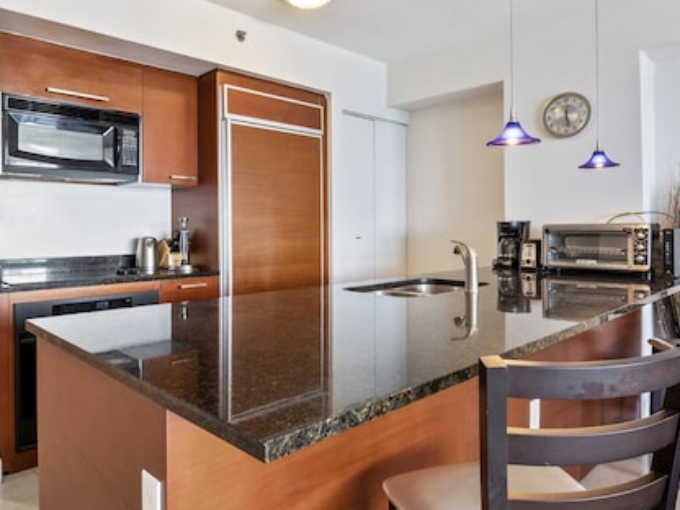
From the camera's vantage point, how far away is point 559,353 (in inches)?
82.0

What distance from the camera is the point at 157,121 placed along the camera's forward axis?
3089mm

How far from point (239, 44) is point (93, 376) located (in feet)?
8.63

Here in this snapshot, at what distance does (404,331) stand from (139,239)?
102 inches

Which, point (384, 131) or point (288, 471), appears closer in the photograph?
point (288, 471)

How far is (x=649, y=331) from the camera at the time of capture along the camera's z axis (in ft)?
10.5

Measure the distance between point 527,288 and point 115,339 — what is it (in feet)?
5.67

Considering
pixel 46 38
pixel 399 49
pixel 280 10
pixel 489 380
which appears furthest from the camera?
pixel 399 49

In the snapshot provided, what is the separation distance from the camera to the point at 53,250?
301 centimetres

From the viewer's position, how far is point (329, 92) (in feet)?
12.6

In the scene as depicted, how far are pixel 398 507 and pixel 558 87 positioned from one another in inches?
124

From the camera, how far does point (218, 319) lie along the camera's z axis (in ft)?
4.80

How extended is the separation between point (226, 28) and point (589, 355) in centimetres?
267

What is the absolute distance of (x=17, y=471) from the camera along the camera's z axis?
239 cm

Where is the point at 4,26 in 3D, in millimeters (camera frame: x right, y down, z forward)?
(-1671, -1135, 2398)

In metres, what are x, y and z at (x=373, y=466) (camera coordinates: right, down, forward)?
(0.07, 0.49, 1.22)

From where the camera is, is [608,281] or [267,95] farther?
[267,95]

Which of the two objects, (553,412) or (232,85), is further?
(232,85)

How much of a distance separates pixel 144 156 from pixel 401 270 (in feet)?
8.25

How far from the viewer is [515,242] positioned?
3.43 m

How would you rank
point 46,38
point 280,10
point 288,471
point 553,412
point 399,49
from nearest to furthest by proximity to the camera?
point 288,471
point 553,412
point 46,38
point 280,10
point 399,49

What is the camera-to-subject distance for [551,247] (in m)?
3.24

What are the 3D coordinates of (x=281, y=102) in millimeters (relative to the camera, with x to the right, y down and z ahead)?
(-411, -1067, 3538)
